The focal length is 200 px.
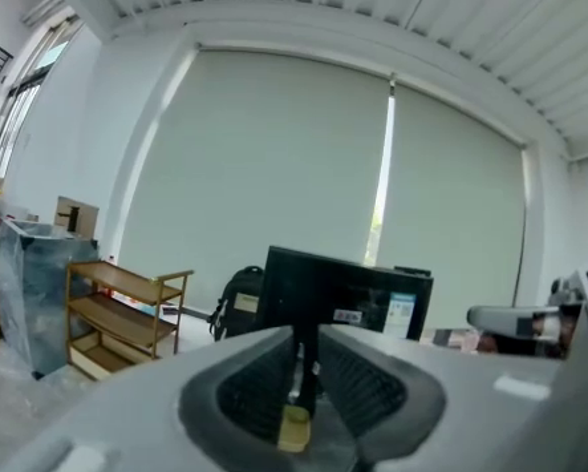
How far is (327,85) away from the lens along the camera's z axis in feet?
4.77

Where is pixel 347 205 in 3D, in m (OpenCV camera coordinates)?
(0.382, -0.220, 1.399)

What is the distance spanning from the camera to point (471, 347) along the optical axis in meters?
1.23

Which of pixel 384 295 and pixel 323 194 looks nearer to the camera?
pixel 384 295

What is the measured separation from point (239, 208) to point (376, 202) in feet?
3.25

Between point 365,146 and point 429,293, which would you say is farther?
point 365,146

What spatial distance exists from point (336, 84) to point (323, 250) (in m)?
1.43

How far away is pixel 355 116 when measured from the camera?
1.44 meters

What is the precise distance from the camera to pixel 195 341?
1116mm

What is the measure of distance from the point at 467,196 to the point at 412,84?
3.848 ft

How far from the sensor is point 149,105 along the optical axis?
1217 mm

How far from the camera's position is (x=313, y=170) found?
4.599 ft

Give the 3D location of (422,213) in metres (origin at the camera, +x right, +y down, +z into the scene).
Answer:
(1.016, -0.175, 1.410)

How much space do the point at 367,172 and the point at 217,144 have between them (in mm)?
1153

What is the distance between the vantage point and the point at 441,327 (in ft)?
4.55

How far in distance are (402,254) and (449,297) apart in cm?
61.9

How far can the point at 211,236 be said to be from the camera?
1.33m

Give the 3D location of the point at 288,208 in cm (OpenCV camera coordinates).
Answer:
(-3.7, -19.4, 137.9)

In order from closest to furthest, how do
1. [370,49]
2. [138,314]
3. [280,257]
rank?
1. [280,257]
2. [138,314]
3. [370,49]

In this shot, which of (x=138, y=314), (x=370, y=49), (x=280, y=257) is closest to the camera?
(x=280, y=257)

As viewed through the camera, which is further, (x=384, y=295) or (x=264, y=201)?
(x=264, y=201)

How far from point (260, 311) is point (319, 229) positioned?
1.03 m

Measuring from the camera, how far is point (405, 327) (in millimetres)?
427
